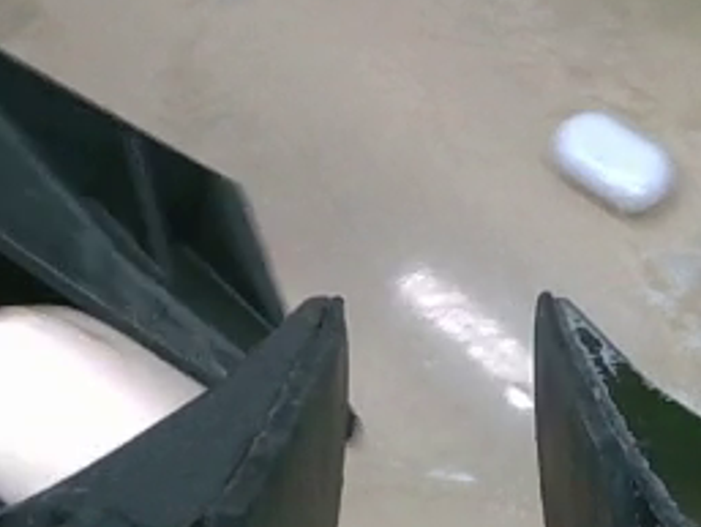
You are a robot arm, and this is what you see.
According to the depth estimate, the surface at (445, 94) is 0.619 m from the camera.
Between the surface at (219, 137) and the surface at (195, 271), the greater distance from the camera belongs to the surface at (219, 137).
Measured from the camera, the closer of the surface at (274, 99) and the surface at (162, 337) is the surface at (162, 337).
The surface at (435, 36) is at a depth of 0.638 m.
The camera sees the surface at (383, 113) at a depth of 0.627 m.
